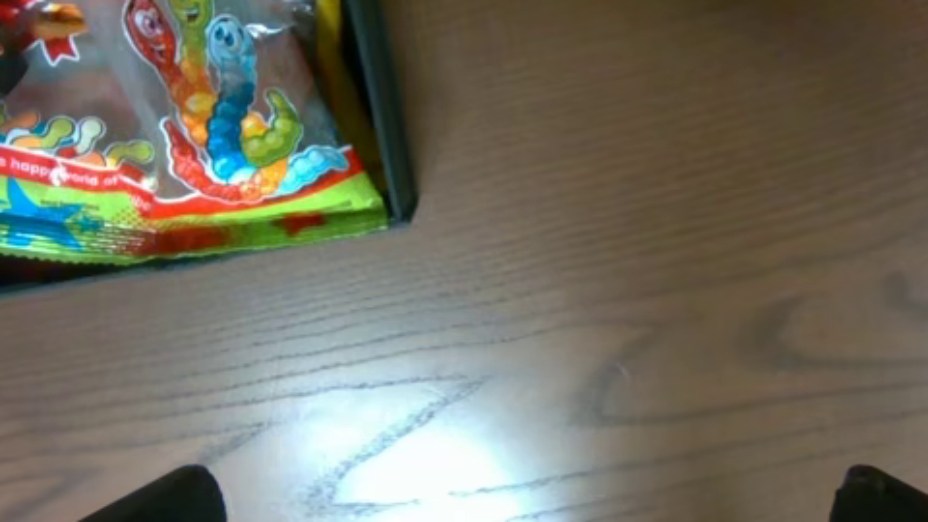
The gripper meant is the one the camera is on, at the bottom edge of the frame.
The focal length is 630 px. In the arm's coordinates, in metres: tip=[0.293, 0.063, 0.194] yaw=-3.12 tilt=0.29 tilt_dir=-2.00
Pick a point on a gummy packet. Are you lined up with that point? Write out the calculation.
Gummy packet: pixel (157, 151)
Going straight down, the gripper lands at: (469, 289)
Gap right in the picture ≈ -0.097 m
Gap up in the picture ≈ 0.059 m
Picture right, in the arm's axes = (cos(yaw), sin(yaw)) = (cos(-3.12), sin(-3.12)) = (-1.000, -0.022)
Picture up, in the arm's axes = (-sin(yaw), cos(yaw)) = (0.022, -1.000)
Move = gap right × picture right + gap up × picture up = -0.097 × (-1.000, -0.022) + 0.059 × (0.022, -1.000) = (0.098, -0.057) m
New position = tip + move = (0.293, 0.063) + (0.098, -0.057) = (0.391, 0.006) m
Distance to move = √(0.098² + (-0.057)²) = 0.113 m
Lined up (within 0.02 m)? 0.113 ≥ 0.02, so no
